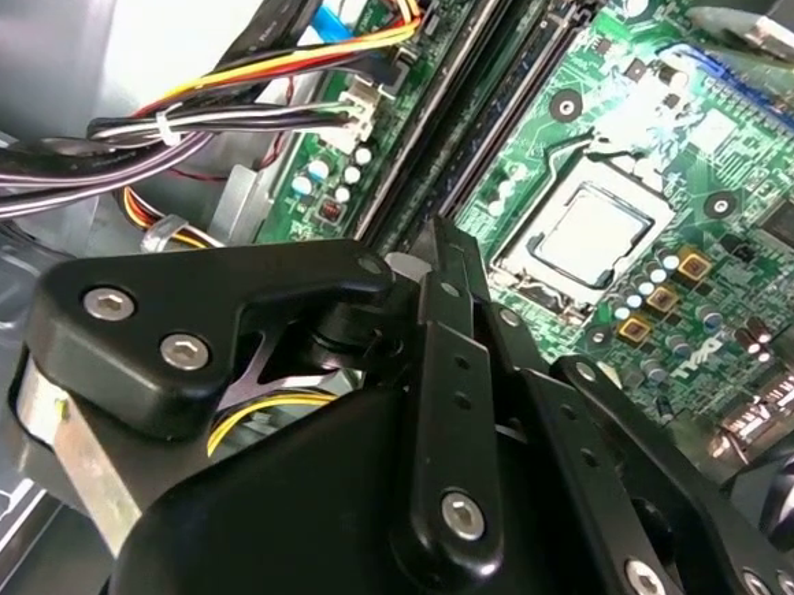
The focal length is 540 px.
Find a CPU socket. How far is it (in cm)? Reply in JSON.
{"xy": [589, 229], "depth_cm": 21.8}
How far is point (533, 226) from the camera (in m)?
0.22
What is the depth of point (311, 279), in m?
0.10
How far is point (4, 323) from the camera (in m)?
0.16
